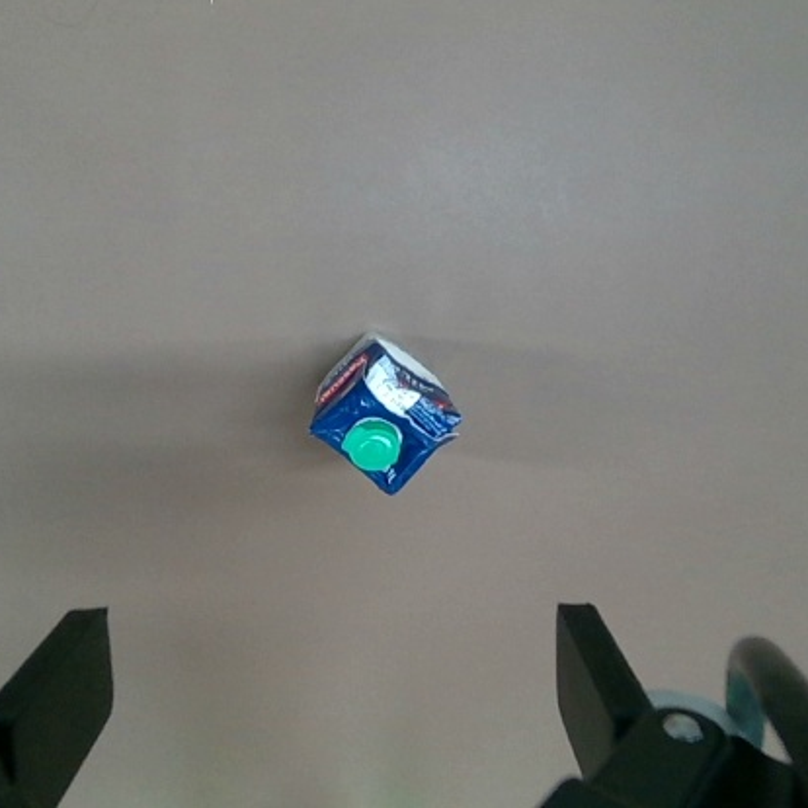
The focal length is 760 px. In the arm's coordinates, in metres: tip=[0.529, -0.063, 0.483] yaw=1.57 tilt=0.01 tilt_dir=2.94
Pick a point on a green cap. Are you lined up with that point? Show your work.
Green cap: pixel (371, 442)
Spot straight below the gripper: (359, 397)
Error right in the picture ≈ 0.007 m
Error up in the picture ≈ -0.025 m
Picture right, in the arm's axes = (cos(yaw), sin(yaw)) = (cos(1.57), sin(1.57)) = (0.001, 1.000)
Picture up, in the arm's axes = (-sin(yaw), cos(yaw)) = (-1.000, 0.001)
Move = error right × picture right + error up × picture up = 0.007 × (0.001, 1.000) + (-0.025) × (-1.000, 0.001) = (0.025, 0.007) m
Goal = tip + move = (0.529, -0.063) + (0.025, 0.007) = (0.554, -0.056) m
Distance to move = √(0.025² + 0.007²) = 0.026 m
Lined up (within 0.02 m)? 0.026 ≥ 0.02, so no
